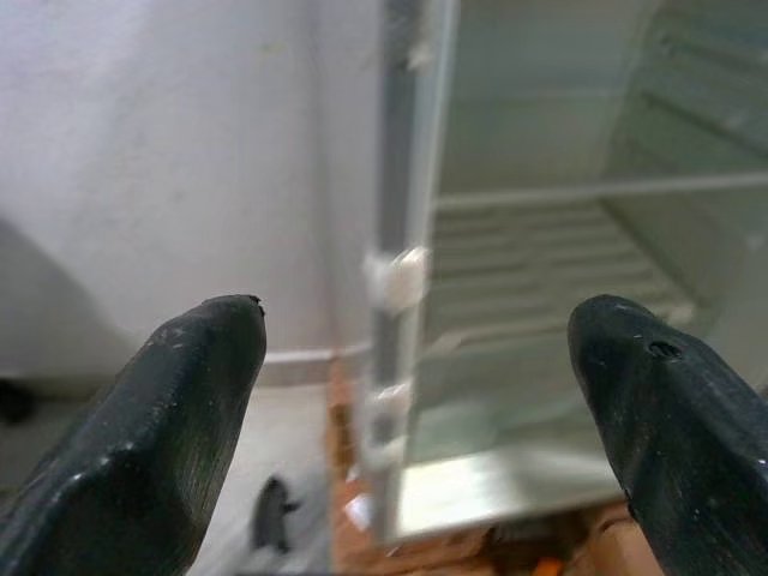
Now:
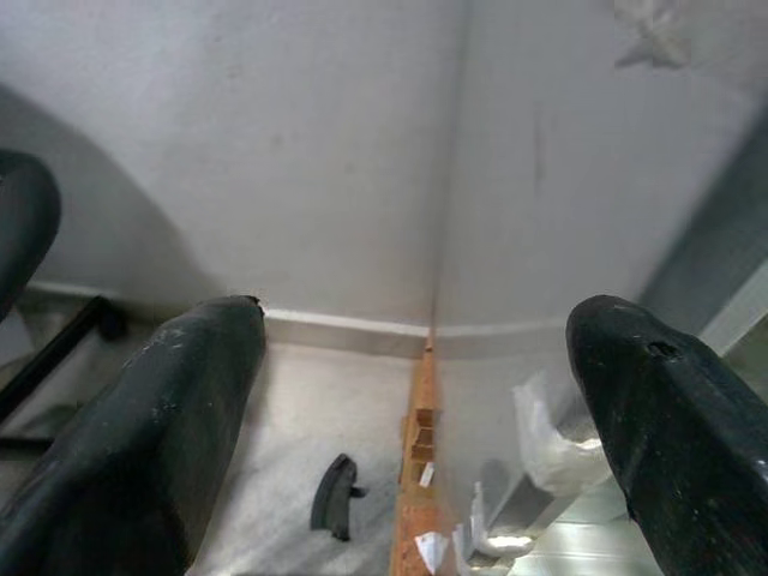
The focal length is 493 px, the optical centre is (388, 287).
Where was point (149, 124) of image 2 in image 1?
[58, 194]
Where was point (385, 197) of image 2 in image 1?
[277, 232]
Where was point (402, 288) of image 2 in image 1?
[302, 315]
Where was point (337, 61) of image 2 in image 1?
[225, 125]
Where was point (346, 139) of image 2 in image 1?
[238, 187]
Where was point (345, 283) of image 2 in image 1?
hidden
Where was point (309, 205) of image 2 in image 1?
[211, 250]
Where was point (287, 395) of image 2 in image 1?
hidden
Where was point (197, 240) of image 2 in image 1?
[106, 300]
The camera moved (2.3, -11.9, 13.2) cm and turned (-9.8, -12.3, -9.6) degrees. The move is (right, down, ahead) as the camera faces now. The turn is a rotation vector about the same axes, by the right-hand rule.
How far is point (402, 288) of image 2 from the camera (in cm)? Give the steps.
Same point in image 1: (302, 315)
Lens distortion: small
Without the rotation = (302, 315) rotated by (9.8, 12.3, 9.6) degrees = (412, 225)
Parallax in y = 225 - 288 = -63 px
Pixels from centre = 225 - 287 = -62 px
Depth = (focal length * move down - pixels from centre * move ahead) / parallax = (493 * (-11.9) - (-62) * 13.2) / (-63) = (-5866.7 - (-818.4)) / (-63) = -5048.3 / (-63) = 80.1 cm
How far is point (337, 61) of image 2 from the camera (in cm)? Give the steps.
Same point in image 1: (225, 125)
Lens distortion: small
Without the rotation = (225, 125) rotated by (9.8, 12.3, 9.6) degrees = (365, 17)
Parallax in y = 17 - 61 = -44 px
Pixels from centre = 17 - 287 = -270 px
Depth = (focal length * move down - pixels from centre * move ahead) / parallax = (493 * (-11.9) - (-270) * 13.2) / (-44) = (-5866.7 - (-3564)) / (-44) = -2302.7 / (-44) = 52.3 cm
